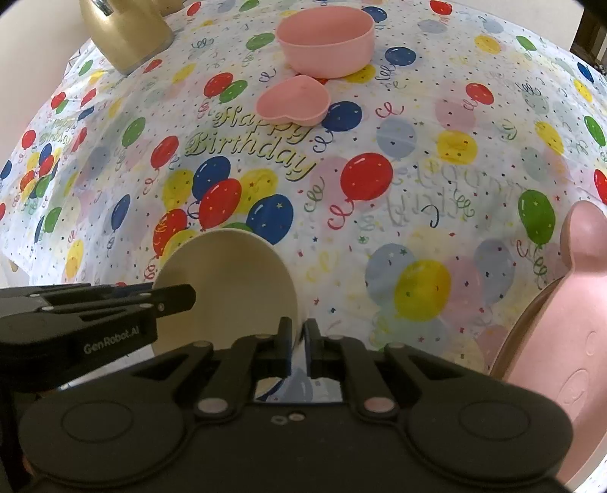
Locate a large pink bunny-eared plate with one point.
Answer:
(561,341)

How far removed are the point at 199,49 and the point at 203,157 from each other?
0.869 feet

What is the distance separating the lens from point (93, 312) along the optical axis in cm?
10.0

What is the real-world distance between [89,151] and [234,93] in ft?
0.872

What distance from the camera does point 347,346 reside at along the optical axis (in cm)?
9.3

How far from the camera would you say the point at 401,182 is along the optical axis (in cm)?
22.3

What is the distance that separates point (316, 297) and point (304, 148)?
13.9 cm

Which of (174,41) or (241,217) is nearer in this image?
(241,217)

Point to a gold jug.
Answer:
[125, 30]

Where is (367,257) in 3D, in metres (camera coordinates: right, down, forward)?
(0.054, -0.001, 0.214)

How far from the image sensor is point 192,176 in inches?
10.86

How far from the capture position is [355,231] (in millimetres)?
221

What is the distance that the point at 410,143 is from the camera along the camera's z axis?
230 millimetres

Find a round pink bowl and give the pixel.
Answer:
[326,41]

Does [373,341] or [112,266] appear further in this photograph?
[112,266]

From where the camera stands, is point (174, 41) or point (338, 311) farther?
point (174, 41)

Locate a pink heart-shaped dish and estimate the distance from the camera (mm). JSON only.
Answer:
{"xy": [290, 101], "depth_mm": 254}

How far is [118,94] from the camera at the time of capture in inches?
14.70

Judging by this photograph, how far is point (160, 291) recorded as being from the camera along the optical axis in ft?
0.492

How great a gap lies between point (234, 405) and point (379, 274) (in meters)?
0.171

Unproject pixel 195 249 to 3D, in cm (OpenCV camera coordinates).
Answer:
(-6.5, -0.6, 17.3)
